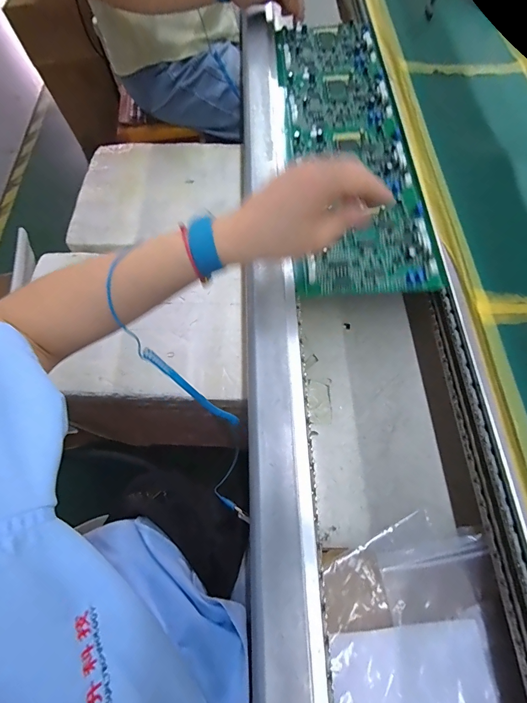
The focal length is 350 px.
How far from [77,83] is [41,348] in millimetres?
1556

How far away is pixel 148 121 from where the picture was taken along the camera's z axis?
0.91 meters

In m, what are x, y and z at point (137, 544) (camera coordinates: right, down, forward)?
(-0.130, 0.199, 0.365)

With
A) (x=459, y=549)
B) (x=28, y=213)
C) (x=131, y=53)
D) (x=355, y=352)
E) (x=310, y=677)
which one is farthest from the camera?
(x=28, y=213)

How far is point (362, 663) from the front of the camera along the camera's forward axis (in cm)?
30.9

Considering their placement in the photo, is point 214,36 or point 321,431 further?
point 214,36

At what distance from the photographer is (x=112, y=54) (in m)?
0.82

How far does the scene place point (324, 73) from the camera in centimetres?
51.1

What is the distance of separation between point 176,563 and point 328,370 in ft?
0.87

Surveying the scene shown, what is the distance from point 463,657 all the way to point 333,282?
35.5cm

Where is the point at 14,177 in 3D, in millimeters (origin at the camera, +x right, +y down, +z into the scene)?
(-1112, -775, 1578)

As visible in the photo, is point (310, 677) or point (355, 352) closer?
point (310, 677)

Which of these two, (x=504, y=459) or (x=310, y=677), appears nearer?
(x=310, y=677)

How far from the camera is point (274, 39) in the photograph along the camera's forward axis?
1.754 feet

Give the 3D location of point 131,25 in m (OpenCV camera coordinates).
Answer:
(-0.269, -0.663, 0.719)

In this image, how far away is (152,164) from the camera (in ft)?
2.56

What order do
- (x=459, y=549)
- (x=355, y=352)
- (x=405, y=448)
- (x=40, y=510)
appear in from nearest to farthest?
(x=40, y=510)
(x=459, y=549)
(x=405, y=448)
(x=355, y=352)

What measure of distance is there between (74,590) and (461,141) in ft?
1.91

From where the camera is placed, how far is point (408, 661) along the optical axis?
30.9 cm

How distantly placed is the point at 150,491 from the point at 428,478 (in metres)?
0.34

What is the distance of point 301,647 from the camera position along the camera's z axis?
23.1cm

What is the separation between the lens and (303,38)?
548 millimetres

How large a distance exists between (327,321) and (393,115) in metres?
0.28
